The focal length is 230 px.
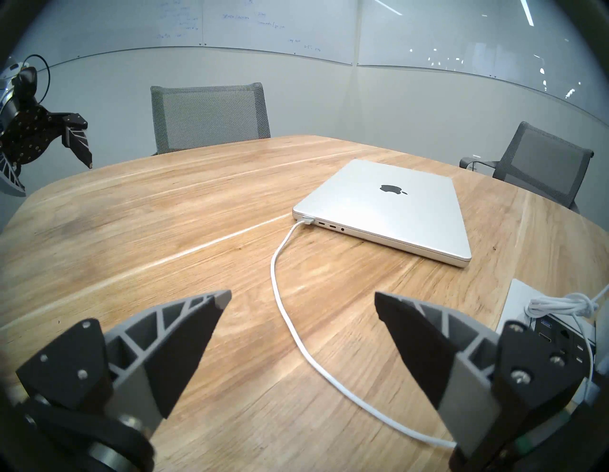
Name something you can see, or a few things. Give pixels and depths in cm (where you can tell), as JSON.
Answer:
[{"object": "table", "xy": [165, 230], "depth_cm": 28.3}, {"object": "charging cable", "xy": [295, 334]}, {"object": "MacBook", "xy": [388, 204], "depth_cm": 33.2}]

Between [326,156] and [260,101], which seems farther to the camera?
[260,101]

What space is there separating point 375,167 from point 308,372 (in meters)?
0.44

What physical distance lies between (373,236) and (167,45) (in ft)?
6.20

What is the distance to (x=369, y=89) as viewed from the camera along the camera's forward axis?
239.4 centimetres

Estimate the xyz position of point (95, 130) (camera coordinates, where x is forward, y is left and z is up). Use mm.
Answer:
(1242, 1327, 645)

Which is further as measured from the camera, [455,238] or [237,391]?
[455,238]

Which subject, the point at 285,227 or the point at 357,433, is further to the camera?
the point at 285,227

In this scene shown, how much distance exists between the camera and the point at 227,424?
0.378ft

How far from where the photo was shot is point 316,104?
2.32 metres

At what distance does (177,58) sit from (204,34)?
0.882ft

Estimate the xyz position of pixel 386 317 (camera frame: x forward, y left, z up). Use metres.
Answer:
(0.103, -0.040, -0.040)

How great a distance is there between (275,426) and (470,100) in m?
2.53

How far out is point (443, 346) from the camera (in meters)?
0.06

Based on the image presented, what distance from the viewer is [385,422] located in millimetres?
118

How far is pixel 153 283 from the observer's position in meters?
0.20

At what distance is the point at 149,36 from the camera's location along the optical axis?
119.9 cm

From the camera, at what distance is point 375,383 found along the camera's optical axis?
0.14 m
